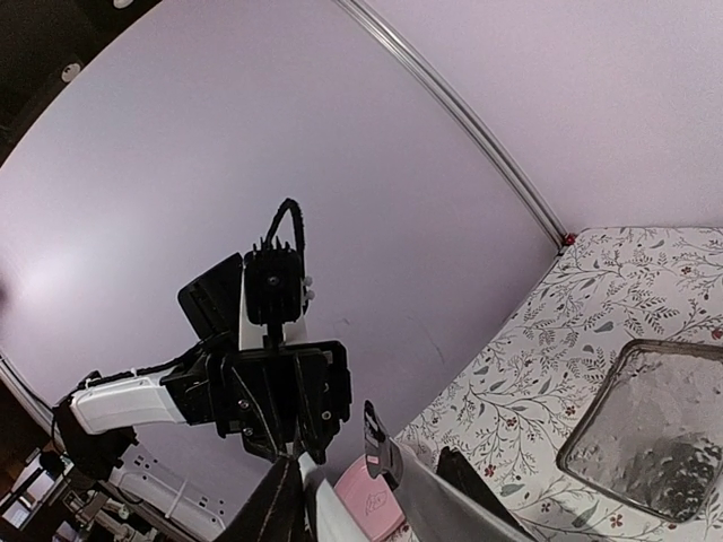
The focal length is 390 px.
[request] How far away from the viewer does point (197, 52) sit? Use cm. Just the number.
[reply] 60.1
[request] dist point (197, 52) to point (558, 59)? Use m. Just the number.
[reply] 0.619
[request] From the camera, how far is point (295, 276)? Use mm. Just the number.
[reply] 235
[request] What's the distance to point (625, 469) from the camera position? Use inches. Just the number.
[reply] 11.1
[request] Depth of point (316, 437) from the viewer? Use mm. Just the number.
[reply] 199
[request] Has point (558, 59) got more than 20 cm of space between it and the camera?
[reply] Yes
